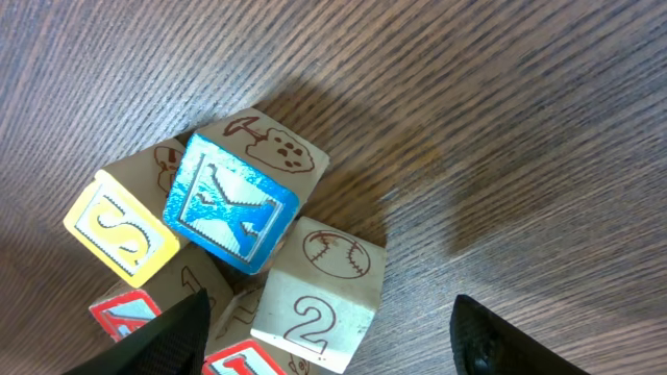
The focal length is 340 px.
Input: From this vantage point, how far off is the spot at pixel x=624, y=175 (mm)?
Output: 87 mm or so.
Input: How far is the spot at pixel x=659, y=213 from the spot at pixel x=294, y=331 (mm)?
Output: Close to 104 mm.
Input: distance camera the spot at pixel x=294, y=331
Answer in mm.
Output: Approximately 96 mm.
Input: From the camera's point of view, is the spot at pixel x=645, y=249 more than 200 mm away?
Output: No
